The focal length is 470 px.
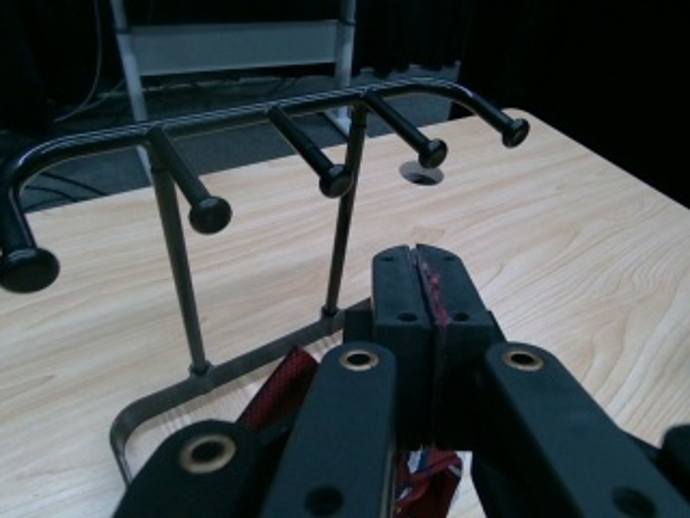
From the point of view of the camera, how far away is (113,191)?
147.1 centimetres

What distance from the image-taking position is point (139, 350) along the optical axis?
1.047ft

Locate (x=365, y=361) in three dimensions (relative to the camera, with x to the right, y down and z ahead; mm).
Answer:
(3, 16, 73)

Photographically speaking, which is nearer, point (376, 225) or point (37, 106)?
point (376, 225)

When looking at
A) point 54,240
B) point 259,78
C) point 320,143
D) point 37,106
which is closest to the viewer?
point 54,240

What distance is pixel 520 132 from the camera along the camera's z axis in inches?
7.71

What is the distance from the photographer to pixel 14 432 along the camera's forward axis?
0.895 ft

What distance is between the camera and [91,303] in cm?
34.5

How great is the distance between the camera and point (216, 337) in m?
0.332

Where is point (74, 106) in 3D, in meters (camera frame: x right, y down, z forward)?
(-0.984, -0.555, 1.744)

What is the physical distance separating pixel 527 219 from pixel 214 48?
4.559ft

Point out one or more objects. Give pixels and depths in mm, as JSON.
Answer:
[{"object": "rack", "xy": [233, 119], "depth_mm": 176}]

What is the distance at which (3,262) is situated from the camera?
114 millimetres

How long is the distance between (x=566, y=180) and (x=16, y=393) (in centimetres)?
54.2

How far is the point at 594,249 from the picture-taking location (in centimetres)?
44.3

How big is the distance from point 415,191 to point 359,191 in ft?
0.195

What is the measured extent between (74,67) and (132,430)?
1853 millimetres
